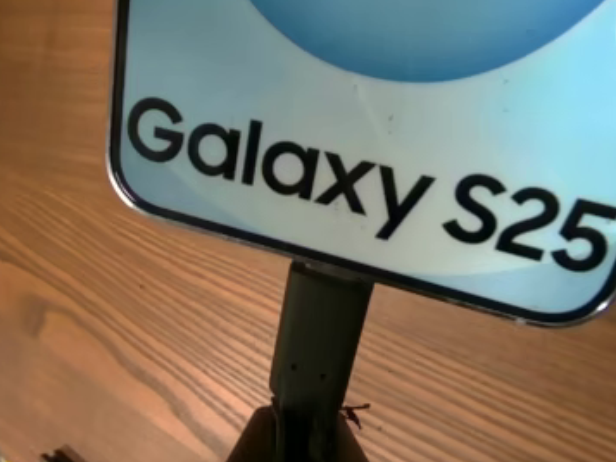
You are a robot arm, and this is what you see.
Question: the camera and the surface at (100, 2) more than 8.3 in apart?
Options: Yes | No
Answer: Yes

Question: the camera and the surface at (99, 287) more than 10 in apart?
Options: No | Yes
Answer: Yes

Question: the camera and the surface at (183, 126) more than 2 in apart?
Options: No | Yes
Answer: Yes

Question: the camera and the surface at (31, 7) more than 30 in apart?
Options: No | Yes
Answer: No

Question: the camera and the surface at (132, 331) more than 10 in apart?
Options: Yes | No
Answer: Yes

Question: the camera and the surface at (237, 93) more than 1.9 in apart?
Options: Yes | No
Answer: Yes

